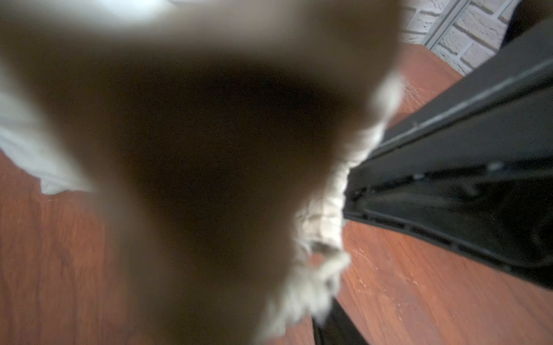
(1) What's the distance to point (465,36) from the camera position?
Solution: 524 mm
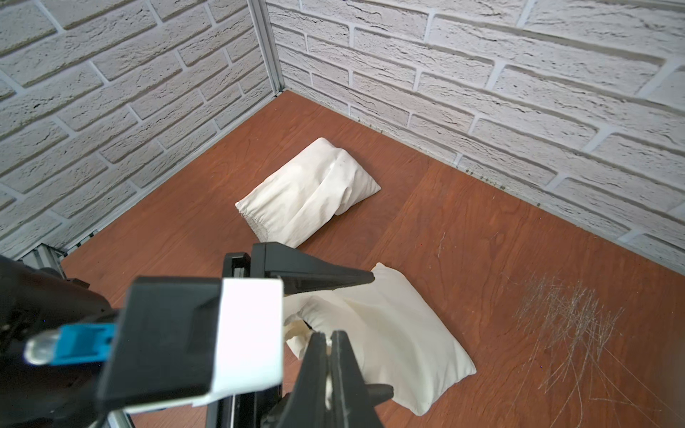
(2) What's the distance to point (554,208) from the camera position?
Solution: 491 mm
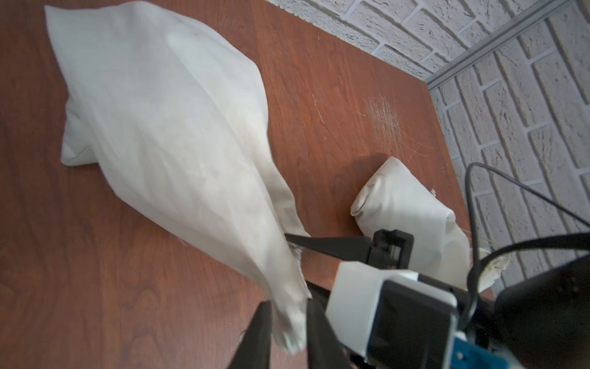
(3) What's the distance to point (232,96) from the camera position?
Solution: 181 mm
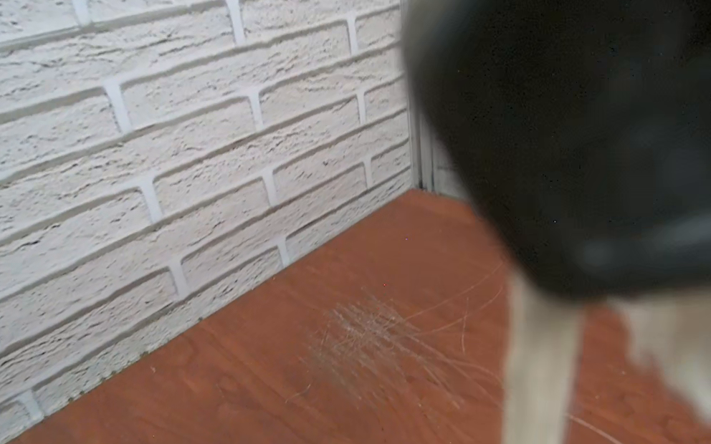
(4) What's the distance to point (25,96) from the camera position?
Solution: 412 mm
